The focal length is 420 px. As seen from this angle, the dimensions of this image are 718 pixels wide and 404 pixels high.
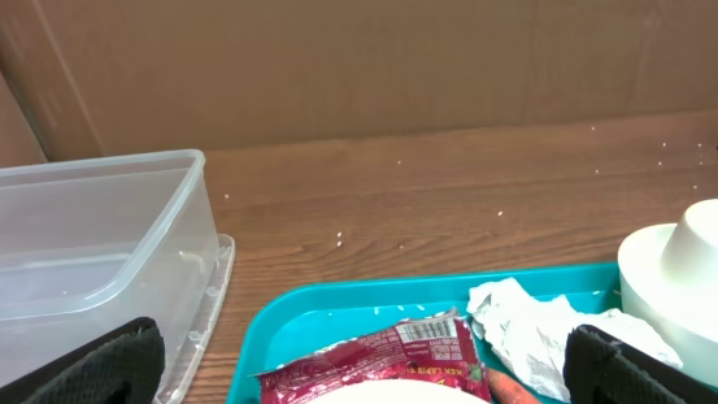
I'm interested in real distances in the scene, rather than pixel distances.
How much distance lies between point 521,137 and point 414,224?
0.784 feet

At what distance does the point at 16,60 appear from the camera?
567mm

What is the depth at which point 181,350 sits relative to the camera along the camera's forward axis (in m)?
0.308

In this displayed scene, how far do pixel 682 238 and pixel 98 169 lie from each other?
0.437 m

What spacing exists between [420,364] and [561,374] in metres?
0.079

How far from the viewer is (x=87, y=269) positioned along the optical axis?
40.6 cm

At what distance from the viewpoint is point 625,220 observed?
1.273 ft

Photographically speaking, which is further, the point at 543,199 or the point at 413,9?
the point at 413,9

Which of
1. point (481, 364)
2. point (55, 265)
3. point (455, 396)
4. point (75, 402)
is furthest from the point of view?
point (55, 265)

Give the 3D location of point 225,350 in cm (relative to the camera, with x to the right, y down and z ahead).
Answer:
(-9.7, 10.7, 31.0)

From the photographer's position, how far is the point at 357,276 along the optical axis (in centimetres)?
36.4

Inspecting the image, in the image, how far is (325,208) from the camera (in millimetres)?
462

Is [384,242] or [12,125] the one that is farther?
[12,125]

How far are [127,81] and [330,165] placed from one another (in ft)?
1.002

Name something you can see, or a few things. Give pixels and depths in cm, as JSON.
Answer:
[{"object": "red wrapper", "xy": [378, 355], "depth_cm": 25.7}]

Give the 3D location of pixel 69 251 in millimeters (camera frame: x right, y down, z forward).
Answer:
(-283, 48, 415)

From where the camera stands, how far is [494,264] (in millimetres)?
358

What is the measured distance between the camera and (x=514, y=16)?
1.698 feet
